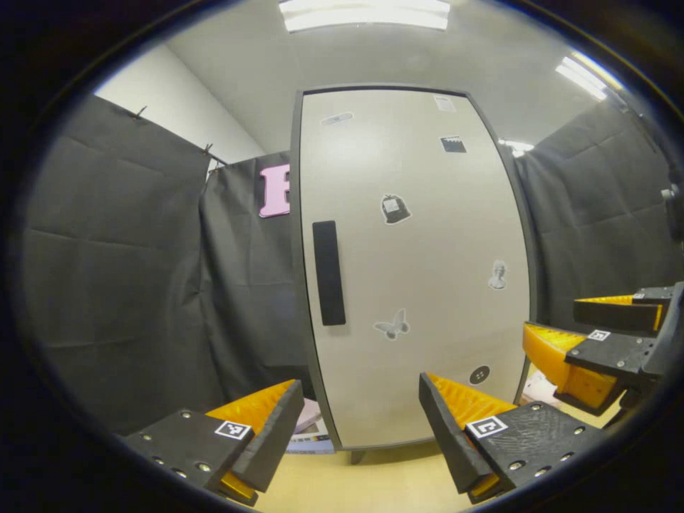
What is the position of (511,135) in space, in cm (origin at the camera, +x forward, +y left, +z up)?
(179.5, -201.2, 169.5)

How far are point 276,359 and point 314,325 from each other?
2.317 ft

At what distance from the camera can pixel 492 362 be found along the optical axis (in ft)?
0.924

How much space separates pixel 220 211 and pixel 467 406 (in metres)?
1.225

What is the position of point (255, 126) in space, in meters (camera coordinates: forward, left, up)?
(2.084, 1.019, 1.691)

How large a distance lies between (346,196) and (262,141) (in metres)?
2.790

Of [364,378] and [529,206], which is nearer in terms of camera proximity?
[364,378]

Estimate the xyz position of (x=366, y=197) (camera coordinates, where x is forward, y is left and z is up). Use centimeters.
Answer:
(31.9, -3.5, 9.8)

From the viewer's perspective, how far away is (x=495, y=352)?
28.3 cm

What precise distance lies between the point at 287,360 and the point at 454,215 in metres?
0.876

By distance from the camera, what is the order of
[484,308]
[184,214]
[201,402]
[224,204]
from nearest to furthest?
[484,308], [201,402], [184,214], [224,204]

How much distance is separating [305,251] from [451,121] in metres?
0.391

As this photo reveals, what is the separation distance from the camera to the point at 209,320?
0.862m

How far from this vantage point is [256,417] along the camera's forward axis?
0.084m

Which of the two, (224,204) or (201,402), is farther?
(224,204)

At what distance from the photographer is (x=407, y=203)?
314mm

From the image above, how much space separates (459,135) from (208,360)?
3.988ft

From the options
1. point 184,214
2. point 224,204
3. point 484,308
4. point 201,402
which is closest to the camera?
point 484,308

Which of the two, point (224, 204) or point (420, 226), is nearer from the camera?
point (420, 226)

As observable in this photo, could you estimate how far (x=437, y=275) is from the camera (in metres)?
0.301

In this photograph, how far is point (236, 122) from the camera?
1.863 m

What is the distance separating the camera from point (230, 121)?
176.4cm

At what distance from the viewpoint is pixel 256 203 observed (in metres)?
1.053
